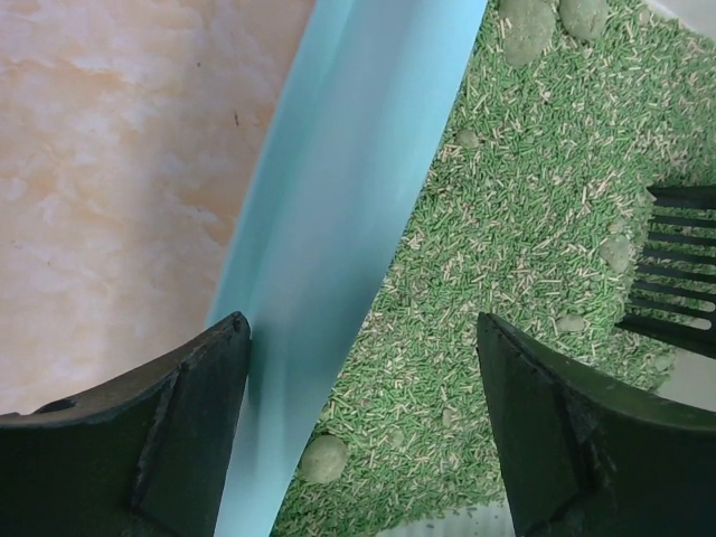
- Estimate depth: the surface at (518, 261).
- about 27.7 cm
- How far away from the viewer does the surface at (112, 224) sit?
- about 24.0 cm
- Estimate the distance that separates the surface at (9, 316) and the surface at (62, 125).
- about 10.7 cm
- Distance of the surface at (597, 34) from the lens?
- about 25.9 cm
